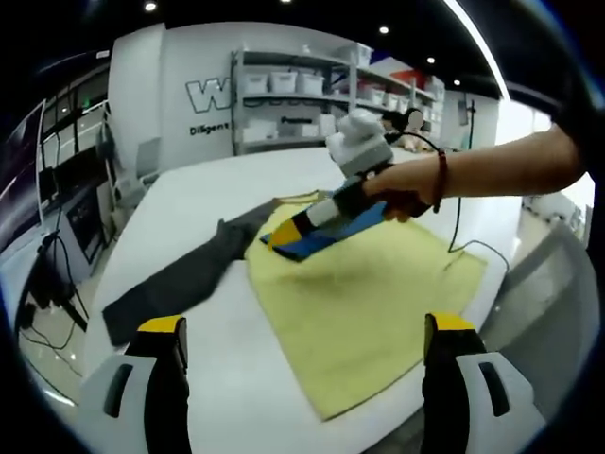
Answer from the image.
the depth at the white table near (189, 208) in cm? Format: JSON -> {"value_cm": 46}
Tell me how far it is between pixel (216, 335) and pixel (294, 64). Give it in cm. Format: JSON -> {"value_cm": 309}
what's the real distance the white table near (189, 208) to the yellow garment near (369, 293)
Give it in cm. Format: JSON -> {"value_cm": 46}
